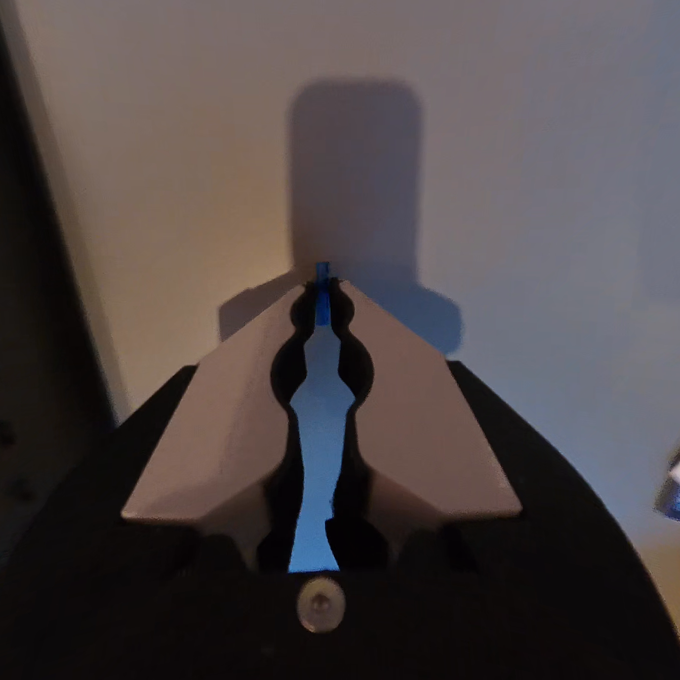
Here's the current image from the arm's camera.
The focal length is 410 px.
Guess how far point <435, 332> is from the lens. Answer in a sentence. Its depth is about 16 cm.
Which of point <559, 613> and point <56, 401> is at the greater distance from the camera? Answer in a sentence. Point <56, 401> is the more distant one.
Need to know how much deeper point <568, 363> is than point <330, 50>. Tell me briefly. Around 3 cm deeper.
